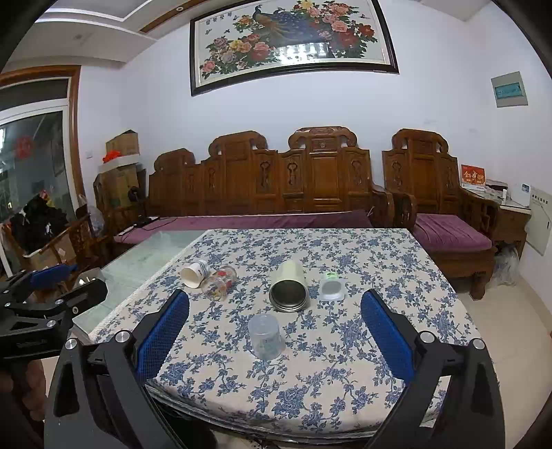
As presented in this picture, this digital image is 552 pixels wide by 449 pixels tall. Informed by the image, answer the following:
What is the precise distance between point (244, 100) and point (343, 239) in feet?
4.648

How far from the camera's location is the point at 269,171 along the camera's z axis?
1620mm

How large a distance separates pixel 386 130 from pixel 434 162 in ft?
1.518

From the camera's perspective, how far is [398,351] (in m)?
0.067

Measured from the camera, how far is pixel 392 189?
1.404 m

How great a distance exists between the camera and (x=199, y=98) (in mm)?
1582

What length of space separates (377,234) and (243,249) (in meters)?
0.570

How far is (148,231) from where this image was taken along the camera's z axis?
5.058 feet

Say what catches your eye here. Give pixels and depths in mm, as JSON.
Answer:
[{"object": "floral tablecloth", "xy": [345, 363], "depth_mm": 327}]

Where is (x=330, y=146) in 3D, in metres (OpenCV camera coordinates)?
(0.419, -0.646, 1.467)

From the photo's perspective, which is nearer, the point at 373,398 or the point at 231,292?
the point at 373,398

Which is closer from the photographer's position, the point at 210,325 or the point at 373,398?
the point at 373,398

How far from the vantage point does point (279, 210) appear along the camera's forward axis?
1644 mm

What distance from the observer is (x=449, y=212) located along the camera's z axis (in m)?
1.251

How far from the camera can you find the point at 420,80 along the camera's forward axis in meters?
1.068

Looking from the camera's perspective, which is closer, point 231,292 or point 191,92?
point 231,292

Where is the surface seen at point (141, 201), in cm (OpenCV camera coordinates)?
(-132.8, -31.5, 180.2)

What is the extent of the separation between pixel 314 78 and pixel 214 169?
1.138 metres
